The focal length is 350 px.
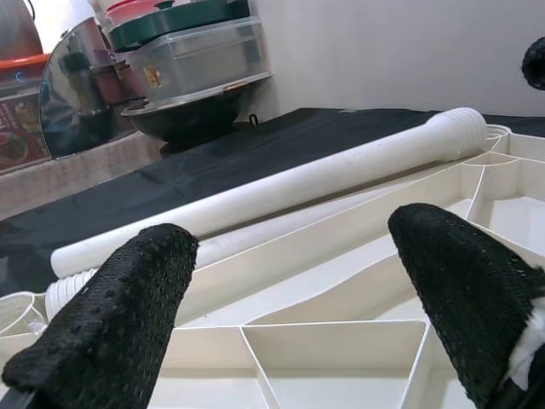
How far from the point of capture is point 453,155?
0.314 metres

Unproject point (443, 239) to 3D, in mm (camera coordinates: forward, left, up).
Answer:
(79, -39, -8)

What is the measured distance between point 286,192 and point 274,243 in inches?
1.91

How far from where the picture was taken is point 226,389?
17.2 centimetres

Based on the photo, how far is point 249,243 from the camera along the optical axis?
270 mm

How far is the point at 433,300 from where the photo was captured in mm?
83

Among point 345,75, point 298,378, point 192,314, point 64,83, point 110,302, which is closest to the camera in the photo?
point 110,302

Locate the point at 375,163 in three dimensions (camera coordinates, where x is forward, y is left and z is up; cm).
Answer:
(29.4, -8.7, 3.7)

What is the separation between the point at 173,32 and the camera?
2.460 ft

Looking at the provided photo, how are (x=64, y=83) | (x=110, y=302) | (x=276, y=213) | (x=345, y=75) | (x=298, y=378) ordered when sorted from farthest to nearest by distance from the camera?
(x=64, y=83), (x=345, y=75), (x=276, y=213), (x=298, y=378), (x=110, y=302)

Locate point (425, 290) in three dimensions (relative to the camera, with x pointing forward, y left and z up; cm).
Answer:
(8.6, -3.9, -2.1)

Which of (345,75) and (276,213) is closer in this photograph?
(276,213)

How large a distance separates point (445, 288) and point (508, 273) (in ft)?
0.057

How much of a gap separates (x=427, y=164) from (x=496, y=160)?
5.6 centimetres

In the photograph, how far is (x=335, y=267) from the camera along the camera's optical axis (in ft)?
0.816

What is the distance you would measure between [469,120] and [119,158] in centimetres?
96.7

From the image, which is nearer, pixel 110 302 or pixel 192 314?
pixel 110 302

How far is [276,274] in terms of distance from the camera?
250mm

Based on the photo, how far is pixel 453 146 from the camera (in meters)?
0.310

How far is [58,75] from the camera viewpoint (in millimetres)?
927

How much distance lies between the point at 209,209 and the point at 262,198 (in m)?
0.043

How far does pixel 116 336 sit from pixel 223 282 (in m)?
0.186

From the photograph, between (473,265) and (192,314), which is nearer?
(473,265)
